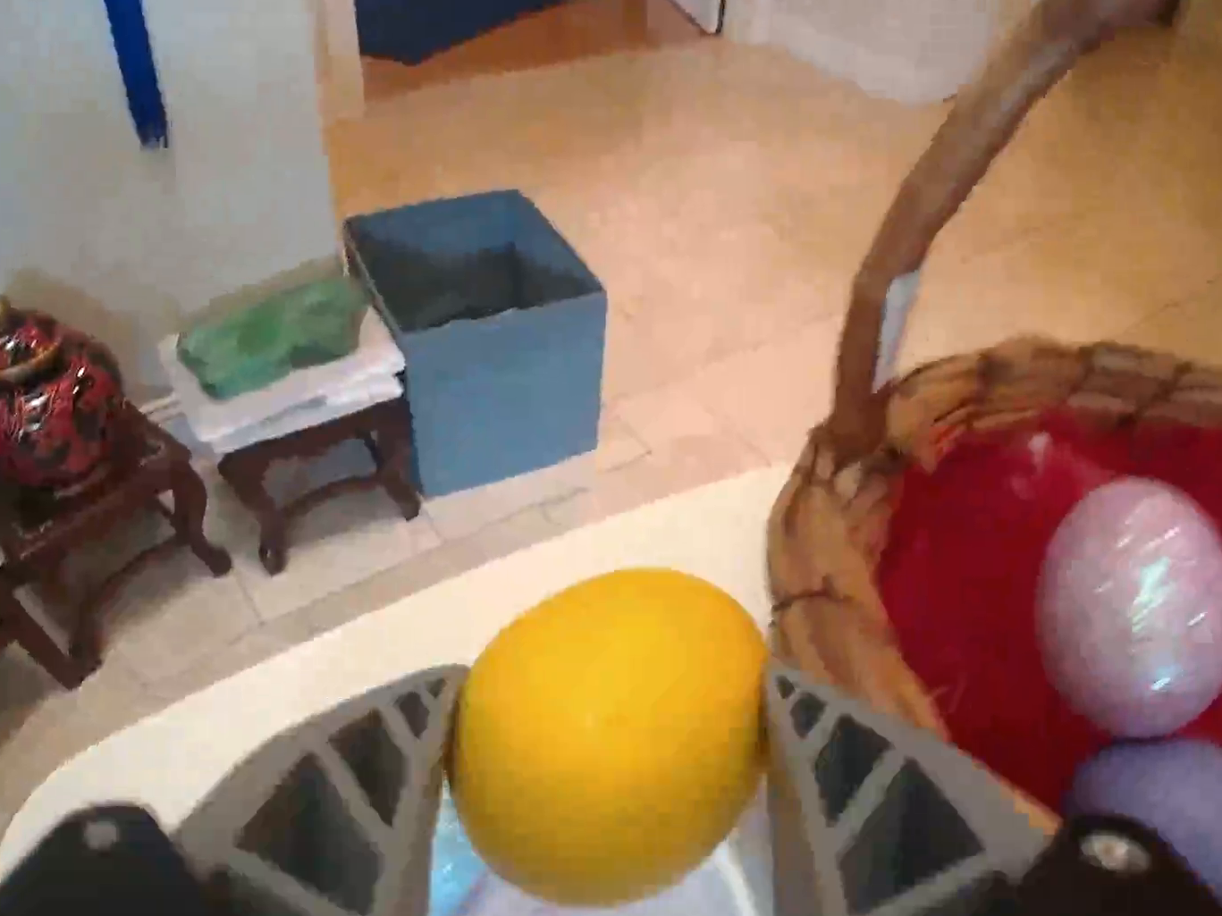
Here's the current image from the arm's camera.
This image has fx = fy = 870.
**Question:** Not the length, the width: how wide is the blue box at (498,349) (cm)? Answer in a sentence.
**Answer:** The blue box at (498,349) measures 32.0 centimeters across.

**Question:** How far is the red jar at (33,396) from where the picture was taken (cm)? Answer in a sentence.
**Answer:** The depth of the red jar at (33,396) is 93.7 centimeters.

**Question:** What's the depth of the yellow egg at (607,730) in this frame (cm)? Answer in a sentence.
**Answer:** The depth of the yellow egg at (607,730) is 10.0 centimeters.

